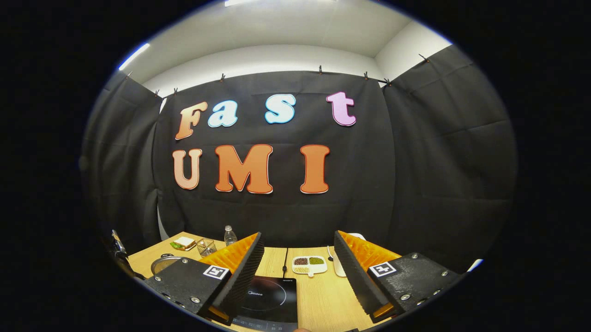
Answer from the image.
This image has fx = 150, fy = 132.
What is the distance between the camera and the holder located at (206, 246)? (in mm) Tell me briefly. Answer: Looks like 530mm.
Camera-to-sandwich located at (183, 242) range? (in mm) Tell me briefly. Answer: Its depth is about 524mm.
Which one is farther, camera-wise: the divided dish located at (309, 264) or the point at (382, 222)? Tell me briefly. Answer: Looks like the point at (382, 222).
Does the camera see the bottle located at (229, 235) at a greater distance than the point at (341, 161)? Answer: no
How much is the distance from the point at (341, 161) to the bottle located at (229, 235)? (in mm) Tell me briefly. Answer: About 729mm apart.
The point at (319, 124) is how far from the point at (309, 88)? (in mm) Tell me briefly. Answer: Around 314mm, point to point.
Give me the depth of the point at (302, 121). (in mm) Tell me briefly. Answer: That's 818mm.
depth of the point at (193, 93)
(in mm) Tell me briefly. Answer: The point at (193, 93) sits about 777mm away.
